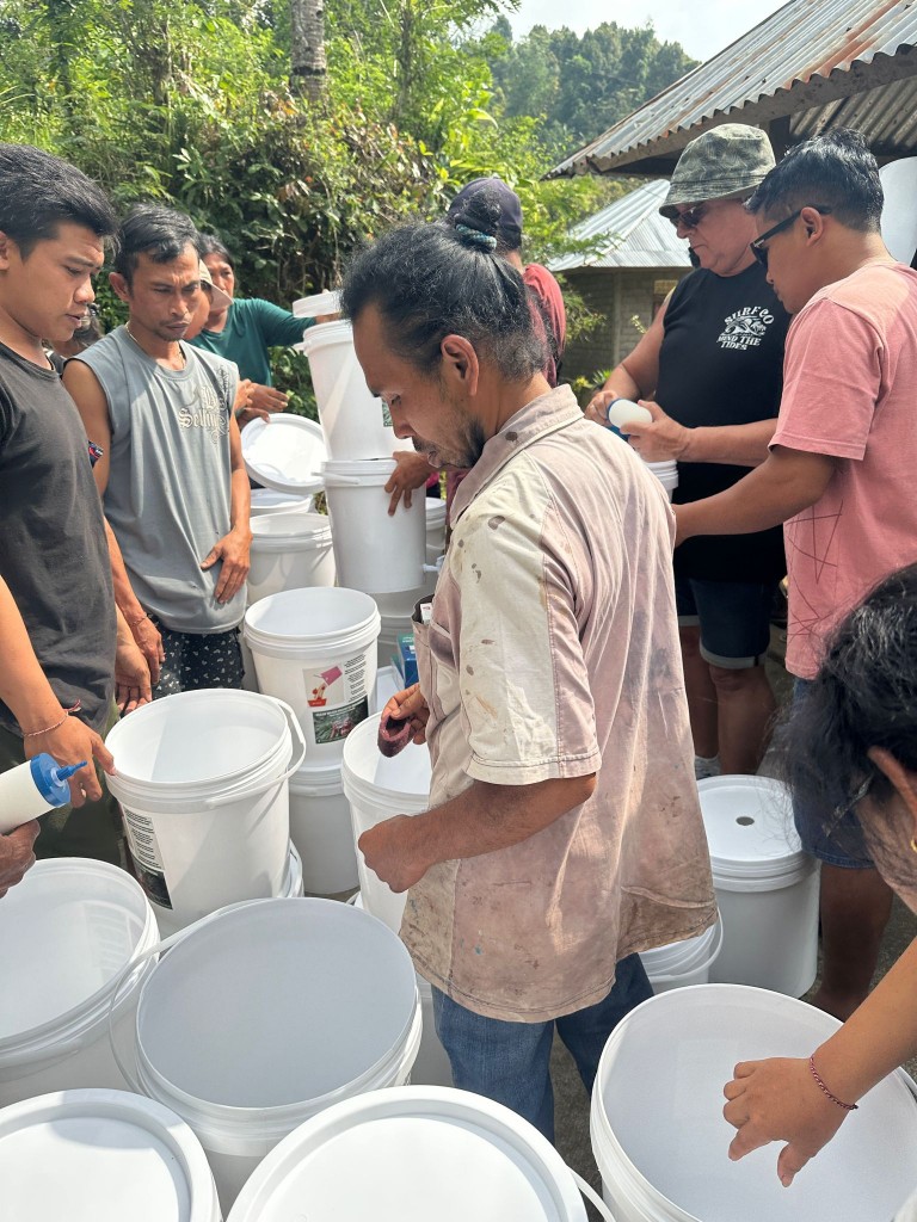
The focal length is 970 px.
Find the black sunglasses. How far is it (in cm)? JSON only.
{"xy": [779, 229], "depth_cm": 188.7}
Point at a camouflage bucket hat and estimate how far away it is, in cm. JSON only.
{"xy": [719, 166], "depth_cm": 226.4}
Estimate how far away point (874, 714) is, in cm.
107.9
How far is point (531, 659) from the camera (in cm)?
114.9
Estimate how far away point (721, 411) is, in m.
2.432
